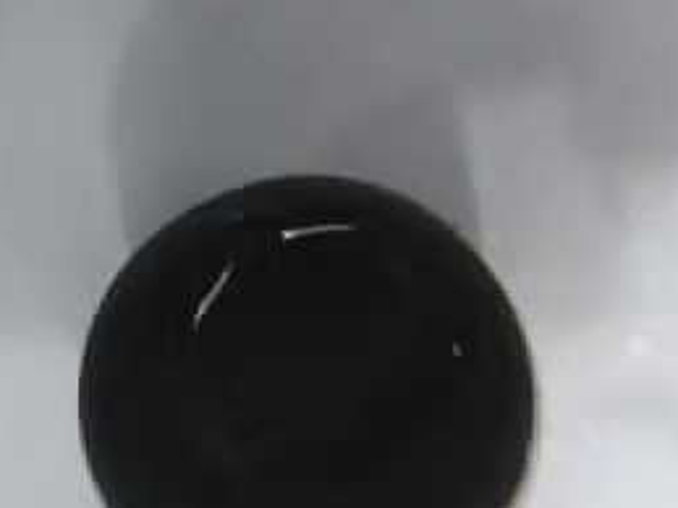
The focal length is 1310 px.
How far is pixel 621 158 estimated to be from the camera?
0.570ft

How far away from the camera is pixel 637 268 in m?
0.177

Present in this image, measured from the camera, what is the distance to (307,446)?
0.600 ft

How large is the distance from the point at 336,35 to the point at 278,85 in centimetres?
1.1

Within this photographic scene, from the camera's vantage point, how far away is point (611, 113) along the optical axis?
0.173m

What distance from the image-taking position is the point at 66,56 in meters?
0.181

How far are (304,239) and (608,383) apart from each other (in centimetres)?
4.5

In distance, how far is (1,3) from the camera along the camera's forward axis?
180mm

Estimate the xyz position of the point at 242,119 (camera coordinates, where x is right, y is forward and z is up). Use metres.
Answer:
(-0.013, 0.181, 0.019)

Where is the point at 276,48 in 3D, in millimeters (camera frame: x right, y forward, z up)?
(-9, 178, 28)

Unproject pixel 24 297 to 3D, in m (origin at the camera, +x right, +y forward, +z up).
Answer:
(-0.046, 0.190, -0.006)

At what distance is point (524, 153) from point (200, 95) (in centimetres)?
4.5

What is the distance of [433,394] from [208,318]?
0.032 meters

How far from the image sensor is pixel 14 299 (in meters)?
0.190

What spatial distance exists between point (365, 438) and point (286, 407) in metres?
0.012

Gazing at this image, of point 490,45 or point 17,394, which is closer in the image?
point 490,45

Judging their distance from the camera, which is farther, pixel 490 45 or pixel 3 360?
pixel 3 360

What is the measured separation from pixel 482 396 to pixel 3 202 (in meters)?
0.073

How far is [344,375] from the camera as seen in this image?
181 mm

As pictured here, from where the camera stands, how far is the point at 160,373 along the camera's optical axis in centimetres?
18.1
